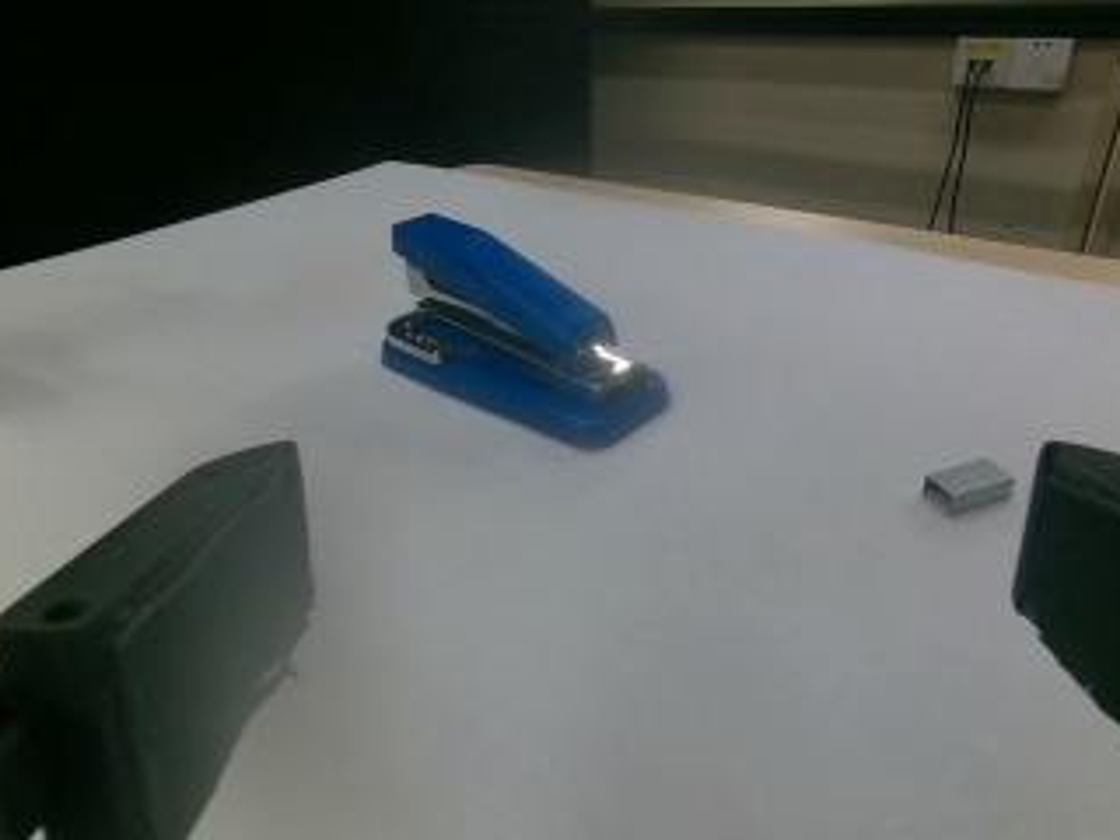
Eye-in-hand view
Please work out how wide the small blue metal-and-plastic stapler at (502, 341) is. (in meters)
roughly 0.057 meters
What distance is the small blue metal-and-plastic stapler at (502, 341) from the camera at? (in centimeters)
roughly 30.4 centimeters
